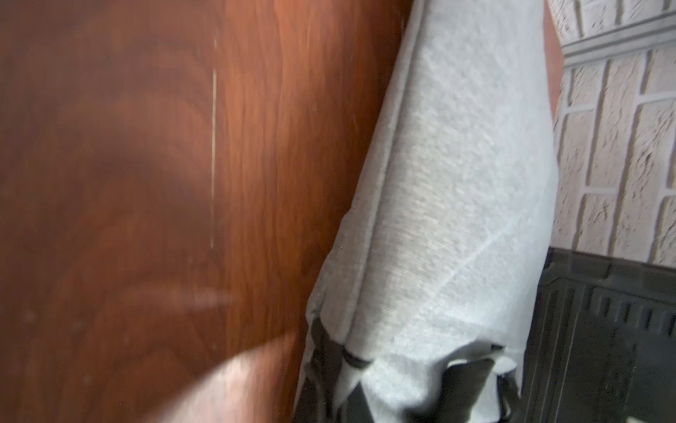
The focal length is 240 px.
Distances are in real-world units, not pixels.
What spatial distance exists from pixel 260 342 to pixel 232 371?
0.014 metres

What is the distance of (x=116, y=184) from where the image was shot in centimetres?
6.4

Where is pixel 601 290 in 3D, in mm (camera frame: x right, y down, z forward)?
(374, 99, 330)

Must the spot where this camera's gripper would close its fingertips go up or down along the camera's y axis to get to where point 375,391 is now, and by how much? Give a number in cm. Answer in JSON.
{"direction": "down", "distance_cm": 3.0}

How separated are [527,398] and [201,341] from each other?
52.4 cm

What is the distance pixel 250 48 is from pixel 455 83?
7.2 centimetres

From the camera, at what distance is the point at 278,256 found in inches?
3.91

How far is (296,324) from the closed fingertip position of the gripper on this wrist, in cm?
2.3

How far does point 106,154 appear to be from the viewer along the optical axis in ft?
0.204

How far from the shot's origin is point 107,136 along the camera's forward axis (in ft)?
0.203

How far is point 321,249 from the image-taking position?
0.112m

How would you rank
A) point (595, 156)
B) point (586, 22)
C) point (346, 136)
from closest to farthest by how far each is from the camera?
point (346, 136) < point (586, 22) < point (595, 156)

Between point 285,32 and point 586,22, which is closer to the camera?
point 285,32

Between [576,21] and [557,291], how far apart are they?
41.4cm

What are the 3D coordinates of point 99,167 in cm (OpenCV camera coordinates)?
(-6.1, -1.2, 6.2)

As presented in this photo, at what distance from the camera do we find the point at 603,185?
451 millimetres

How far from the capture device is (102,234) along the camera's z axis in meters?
0.064

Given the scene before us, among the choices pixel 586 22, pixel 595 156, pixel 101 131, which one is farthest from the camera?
pixel 595 156

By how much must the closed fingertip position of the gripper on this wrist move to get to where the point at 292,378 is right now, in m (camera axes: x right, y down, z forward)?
(-0.020, 0.023, 0.018)

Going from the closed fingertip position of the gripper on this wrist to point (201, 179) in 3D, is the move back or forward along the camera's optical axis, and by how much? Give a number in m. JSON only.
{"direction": "back", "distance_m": 0.018}

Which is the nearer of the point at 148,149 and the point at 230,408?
the point at 148,149

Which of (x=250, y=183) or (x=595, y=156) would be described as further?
(x=595, y=156)

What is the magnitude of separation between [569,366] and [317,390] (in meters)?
0.482

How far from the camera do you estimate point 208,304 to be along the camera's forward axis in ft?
0.276

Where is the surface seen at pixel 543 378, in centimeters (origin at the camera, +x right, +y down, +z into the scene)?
(32.8, 24.0, 37.0)

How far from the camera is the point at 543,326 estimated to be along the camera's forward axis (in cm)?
37.4

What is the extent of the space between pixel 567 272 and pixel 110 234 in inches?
20.36
